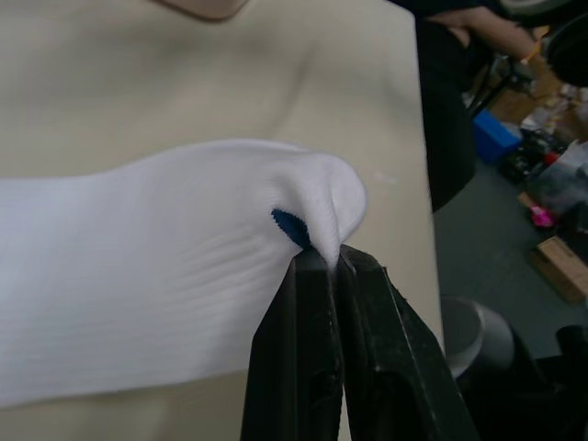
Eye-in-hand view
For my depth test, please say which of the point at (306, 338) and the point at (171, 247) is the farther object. point at (171, 247)
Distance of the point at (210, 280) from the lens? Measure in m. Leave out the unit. 0.112
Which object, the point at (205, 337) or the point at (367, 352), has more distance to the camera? point at (205, 337)
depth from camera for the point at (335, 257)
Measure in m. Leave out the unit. 0.080
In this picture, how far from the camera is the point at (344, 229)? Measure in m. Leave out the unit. 0.097
